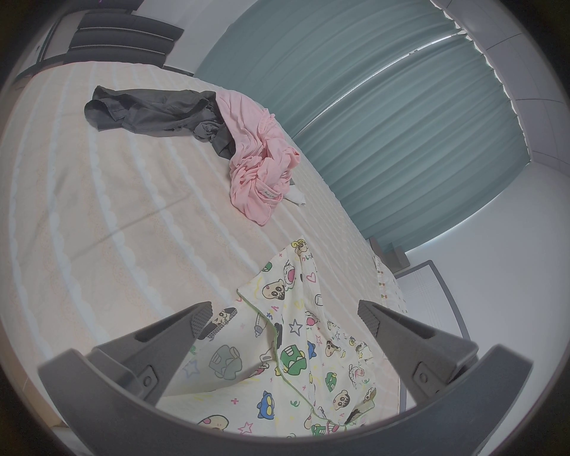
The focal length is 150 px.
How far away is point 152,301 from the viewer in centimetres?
13.2

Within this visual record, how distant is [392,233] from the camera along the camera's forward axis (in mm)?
1439

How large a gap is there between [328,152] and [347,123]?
1.040ft

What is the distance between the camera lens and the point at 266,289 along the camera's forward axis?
25.4 cm

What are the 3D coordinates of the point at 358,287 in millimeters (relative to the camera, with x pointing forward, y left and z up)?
(594, -317, -254)

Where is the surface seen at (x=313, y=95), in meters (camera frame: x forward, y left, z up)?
(1.091, -0.254, 1.180)

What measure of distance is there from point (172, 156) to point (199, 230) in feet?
0.560

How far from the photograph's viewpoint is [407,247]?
1.416 metres

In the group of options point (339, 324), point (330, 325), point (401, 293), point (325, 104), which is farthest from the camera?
point (325, 104)

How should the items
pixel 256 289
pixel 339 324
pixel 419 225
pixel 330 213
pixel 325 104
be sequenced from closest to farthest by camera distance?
pixel 256 289
pixel 339 324
pixel 330 213
pixel 325 104
pixel 419 225

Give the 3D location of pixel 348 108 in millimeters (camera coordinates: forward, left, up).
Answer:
(1055, -546, 1024)

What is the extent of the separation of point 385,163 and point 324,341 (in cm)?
144.2

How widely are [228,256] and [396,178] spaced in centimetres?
152.4

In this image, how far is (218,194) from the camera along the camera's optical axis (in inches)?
11.55

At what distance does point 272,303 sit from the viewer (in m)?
0.242

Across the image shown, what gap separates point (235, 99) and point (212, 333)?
20.27 inches

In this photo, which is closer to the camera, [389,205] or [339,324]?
[339,324]

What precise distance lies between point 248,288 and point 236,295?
0.97 inches

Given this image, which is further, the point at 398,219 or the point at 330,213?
the point at 398,219

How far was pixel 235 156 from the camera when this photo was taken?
285 mm

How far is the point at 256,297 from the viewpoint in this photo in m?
0.232

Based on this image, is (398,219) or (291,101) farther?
(398,219)

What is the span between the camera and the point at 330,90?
3.363 feet
